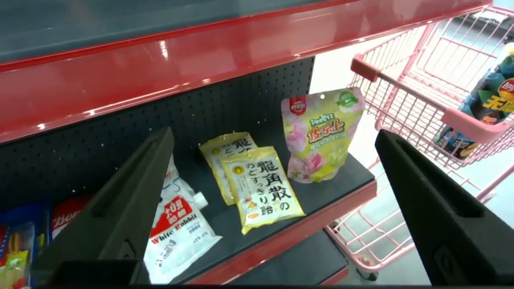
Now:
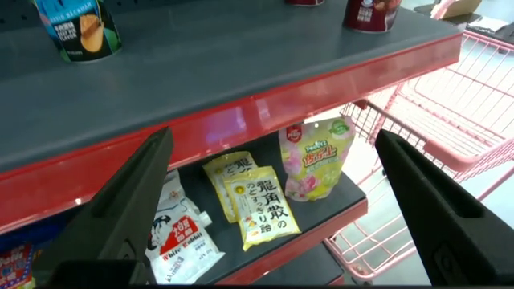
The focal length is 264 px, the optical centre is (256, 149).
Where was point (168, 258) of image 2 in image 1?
[158, 241]
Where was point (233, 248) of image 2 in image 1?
[231, 231]
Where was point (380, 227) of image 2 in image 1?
[386, 217]
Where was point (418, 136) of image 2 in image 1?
[435, 105]
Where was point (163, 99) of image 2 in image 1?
[139, 15]
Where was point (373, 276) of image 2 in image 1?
[379, 267]
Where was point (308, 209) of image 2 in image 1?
[313, 190]
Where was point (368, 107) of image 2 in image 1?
[378, 79]
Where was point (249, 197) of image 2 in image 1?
[248, 177]
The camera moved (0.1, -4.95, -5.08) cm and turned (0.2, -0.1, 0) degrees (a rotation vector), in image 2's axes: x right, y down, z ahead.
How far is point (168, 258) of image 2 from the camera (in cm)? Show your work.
Same point in image 1: (158, 241)
Lens distortion: small
With the camera's turn undone = (158, 241) rotated by (-0.2, 0.1, 0) degrees = (158, 242)
Parallax in y = 242 - 258 = -16 px
Pixels from centre = 242 - 149 = 93 px
Depth = (focal length * move down - pixels from centre * move ahead) / parallax = (264 * (-4.95) - 93 * (-5.08)) / (-16) = (-1306.8 - (-472.44)) / (-16) = -834.36 / (-16) = 52.1 cm
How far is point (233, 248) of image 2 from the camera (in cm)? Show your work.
Same point in image 1: (231, 231)
Lens distortion: small
With the camera's turn undone = (231, 231) rotated by (-0.2, 0.1, 0) degrees = (231, 232)
Parallax in y = 232 - 248 = -16 px
Pixels from centre = 232 - 149 = 83 px
Depth = (focal length * move down - pixels from centre * move ahead) / parallax = (264 * (-4.95) - 83 * (-5.08)) / (-16) = (-1306.8 - (-421.64)) / (-16) = -885.16 / (-16) = 55.3 cm
